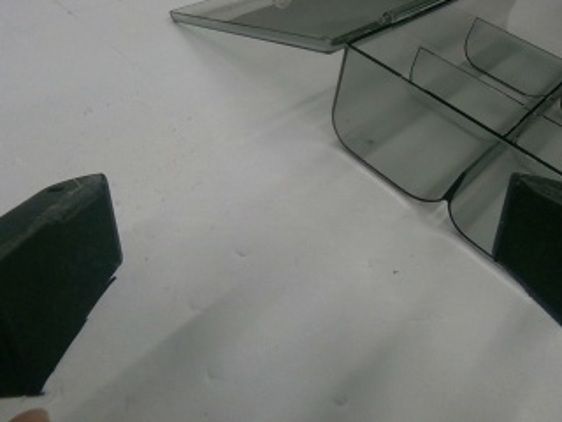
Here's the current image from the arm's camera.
Pixel (250, 343) sits 115 mm from the camera.
Pixel (346, 357) has a depth from the camera of 115 mm.
The 3D distance between pixel (364, 368) and pixel (554, 398) comes to 60 mm.
